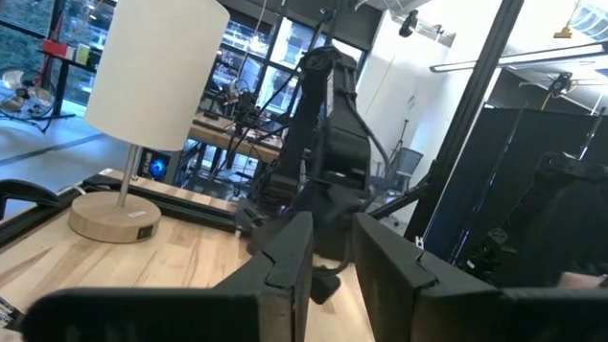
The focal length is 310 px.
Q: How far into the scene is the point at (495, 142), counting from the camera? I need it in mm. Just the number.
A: 2573
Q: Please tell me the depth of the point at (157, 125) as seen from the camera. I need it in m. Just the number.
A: 0.488
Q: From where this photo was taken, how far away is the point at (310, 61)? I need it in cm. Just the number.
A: 54.3
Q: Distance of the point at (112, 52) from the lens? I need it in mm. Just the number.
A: 453
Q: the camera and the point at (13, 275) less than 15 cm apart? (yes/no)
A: No.
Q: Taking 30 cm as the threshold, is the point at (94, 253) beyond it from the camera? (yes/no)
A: Yes.
